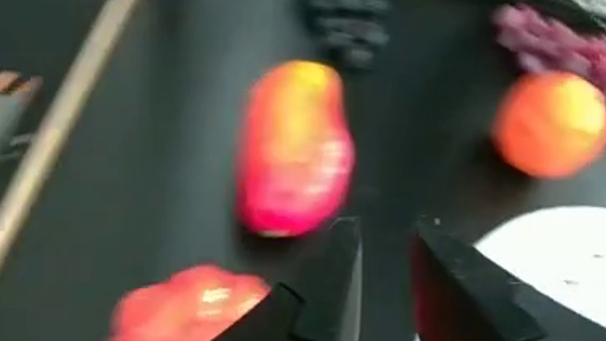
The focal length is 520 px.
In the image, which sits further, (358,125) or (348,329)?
(358,125)

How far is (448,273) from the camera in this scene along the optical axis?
0.254 ft

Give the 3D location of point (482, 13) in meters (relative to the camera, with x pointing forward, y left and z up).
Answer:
(0.463, -0.166, 0.145)

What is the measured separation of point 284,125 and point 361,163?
8.4cm

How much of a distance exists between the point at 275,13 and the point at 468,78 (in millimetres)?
164

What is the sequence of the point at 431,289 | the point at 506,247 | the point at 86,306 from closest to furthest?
the point at 431,289, the point at 86,306, the point at 506,247

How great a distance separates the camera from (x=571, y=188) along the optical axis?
0.39 meters

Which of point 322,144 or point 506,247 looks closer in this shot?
point 322,144

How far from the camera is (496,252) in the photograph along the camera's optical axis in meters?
0.34

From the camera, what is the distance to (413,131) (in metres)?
0.38

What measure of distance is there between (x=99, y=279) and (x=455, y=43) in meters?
0.33

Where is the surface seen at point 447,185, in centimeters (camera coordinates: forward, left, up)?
(35.8, -10.2, -1.0)

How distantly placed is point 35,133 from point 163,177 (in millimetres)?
74

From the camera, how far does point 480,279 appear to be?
7.5cm

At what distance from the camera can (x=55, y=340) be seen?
255mm

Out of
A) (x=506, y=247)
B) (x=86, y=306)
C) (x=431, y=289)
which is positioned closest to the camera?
(x=431, y=289)

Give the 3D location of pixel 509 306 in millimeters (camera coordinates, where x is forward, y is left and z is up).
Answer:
(66, -27, -18)

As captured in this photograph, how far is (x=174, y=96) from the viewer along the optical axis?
13.38 inches

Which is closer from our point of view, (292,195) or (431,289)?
(431,289)

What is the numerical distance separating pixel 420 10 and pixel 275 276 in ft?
0.90

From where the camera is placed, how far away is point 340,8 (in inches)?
15.30

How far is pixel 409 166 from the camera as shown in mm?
358

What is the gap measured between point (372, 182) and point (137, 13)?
0.20 metres
